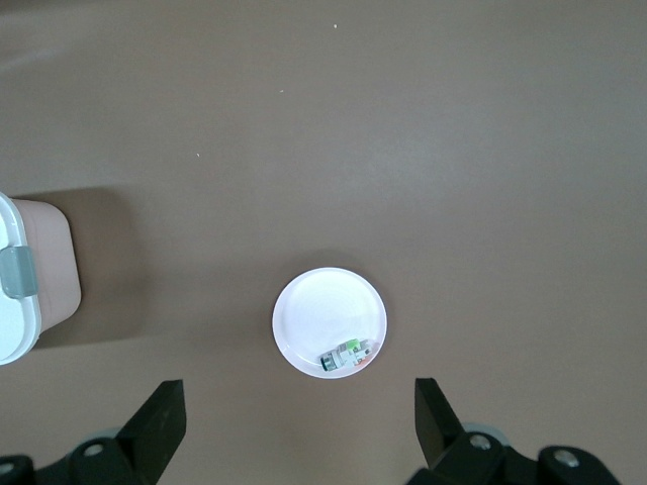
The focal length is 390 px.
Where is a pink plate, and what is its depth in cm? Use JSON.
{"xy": [302, 302], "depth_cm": 64.1}
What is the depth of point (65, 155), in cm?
62.9
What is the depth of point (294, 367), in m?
0.657
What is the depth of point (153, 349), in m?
0.658
